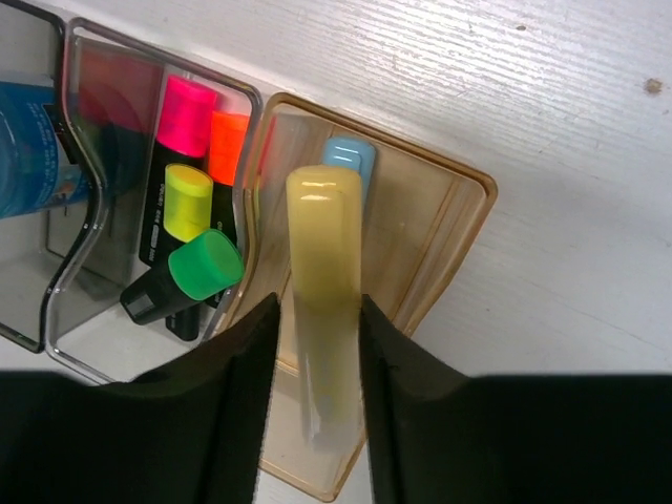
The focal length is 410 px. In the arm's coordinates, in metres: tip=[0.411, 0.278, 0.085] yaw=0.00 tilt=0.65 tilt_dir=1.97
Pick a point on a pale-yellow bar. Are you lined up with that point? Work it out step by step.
Pale-yellow bar: at (323, 263)
Where the gripper would land if it went straight down: (318, 304)
Offset right in the picture ≈ 0.005 m
Offset up in the picture ≈ 0.019 m
Picture right, in the arm's axes = (cos(yaw), sin(yaw)) = (cos(0.00), sin(0.00)) = (1.000, 0.000)
Picture up, in the arm's axes = (-sin(yaw), cos(yaw)) = (0.000, 1.000)
Move = offset right * picture right + offset up * picture up = 0.005 * (1.000, 0.000) + 0.019 * (0.000, 1.000) = (0.005, 0.019) m
Goal = tip + move = (0.411, 0.278) + (0.005, 0.019) = (0.416, 0.297) m
Distance to move = sqrt(0.005^2 + 0.019^2) = 0.01965 m
Lined up (within 0.02 m)? 0.01965 < 0.02, so yes
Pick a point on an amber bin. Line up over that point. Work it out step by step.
Amber bin: at (452, 210)
Where the gripper would land if it went straight down: (318, 304)
Offset right in the picture ≈ 0.043 m
Offset up in the picture ≈ 0.026 m
Picture right, in the arm's axes = (cos(yaw), sin(yaw)) = (cos(0.00), sin(0.00)) = (1.000, 0.000)
Picture up, in the arm's axes = (-sin(yaw), cos(yaw)) = (0.000, 1.000)
Move = offset right * picture right + offset up * picture up = 0.043 * (1.000, 0.000) + 0.026 * (0.000, 1.000) = (0.043, 0.026) m
Goal = tip + move = (0.411, 0.278) + (0.043, 0.026) = (0.454, 0.304) m
Distance to move = sqrt(0.043^2 + 0.026^2) = 0.050 m
Already lined up (within 0.02 m)? 0.050 >= 0.02, so no
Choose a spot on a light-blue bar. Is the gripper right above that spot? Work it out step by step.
Light-blue bar: at (348, 154)
Where the gripper would land if it went straight down: (318, 304)
Offset right in the picture ≈ -0.004 m
Offset up in the picture ≈ 0.051 m
Picture right, in the arm's axes = (cos(yaw), sin(yaw)) = (cos(0.00), sin(0.00)) = (1.000, 0.000)
Picture up, in the arm's axes = (-sin(yaw), cos(yaw)) = (0.000, 1.000)
Move = offset right * picture right + offset up * picture up = -0.004 * (1.000, 0.000) + 0.051 * (0.000, 1.000) = (-0.004, 0.051) m
Goal = tip + move = (0.411, 0.278) + (-0.004, 0.051) = (0.407, 0.329) m
Distance to move = sqrt((-0.004)^2 + 0.051^2) = 0.051 m
Lined up (within 0.02 m)? 0.051 >= 0.02, so no
